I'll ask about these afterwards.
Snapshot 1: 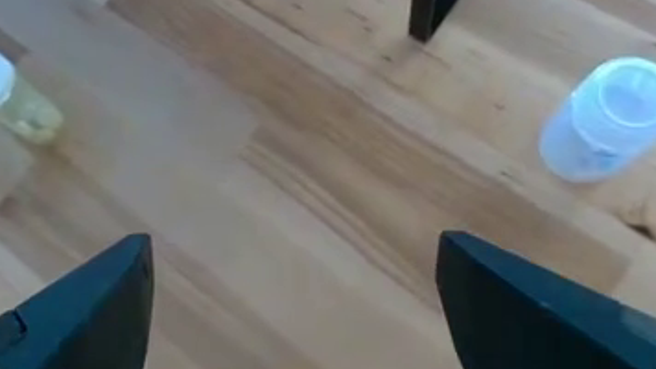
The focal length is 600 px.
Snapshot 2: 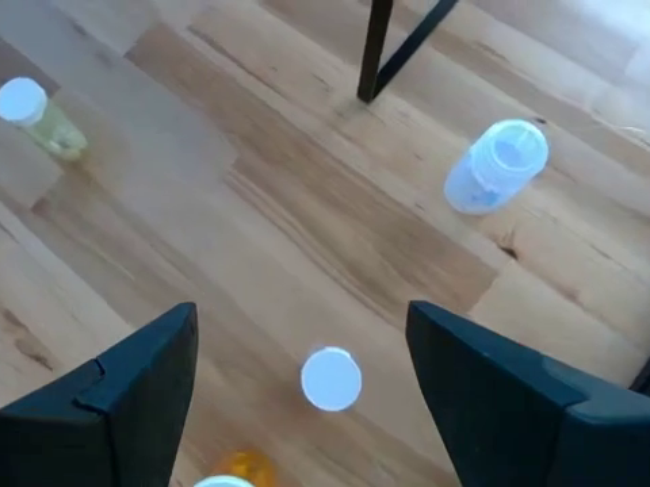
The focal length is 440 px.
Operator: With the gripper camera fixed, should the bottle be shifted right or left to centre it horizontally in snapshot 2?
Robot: Right
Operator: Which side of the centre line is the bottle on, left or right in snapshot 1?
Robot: Right
